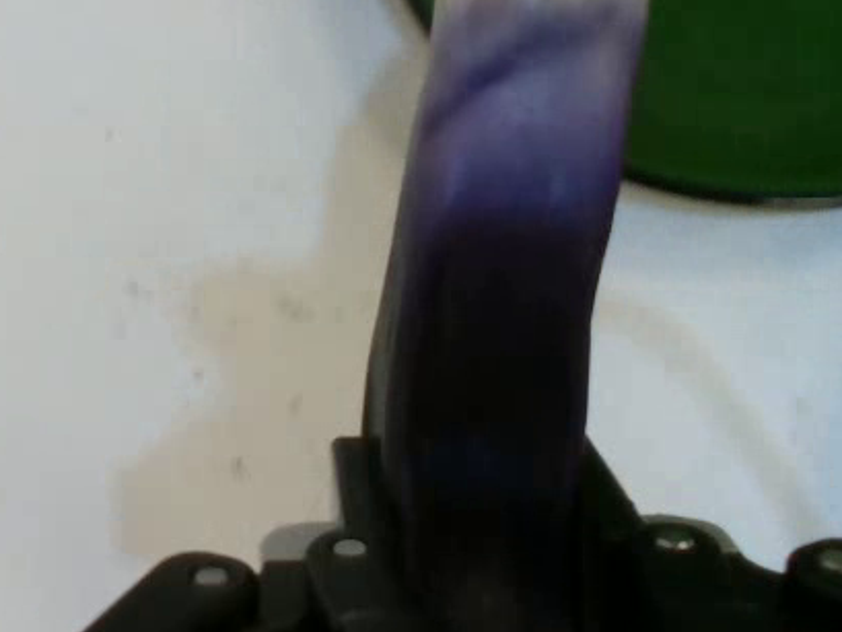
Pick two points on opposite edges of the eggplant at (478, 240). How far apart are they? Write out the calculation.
Physical size ≈ 2.7 cm
Endpoints: (393, 233), (604, 252)
Size in the image = √((604 - 393)² + (252 - 233)²) = 212 px
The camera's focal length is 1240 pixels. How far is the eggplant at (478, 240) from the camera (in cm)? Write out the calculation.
Depth = focal length × physical size / size in the image = 1240 × 2.7 / 212 = 15.8 cm
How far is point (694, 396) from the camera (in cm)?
35.1
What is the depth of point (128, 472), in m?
0.39
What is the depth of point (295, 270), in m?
0.38
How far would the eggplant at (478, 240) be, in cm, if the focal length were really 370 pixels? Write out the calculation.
Depth = focal length × physical size / size in the image = 370 × 2.7 / 212 = 4.7 cm
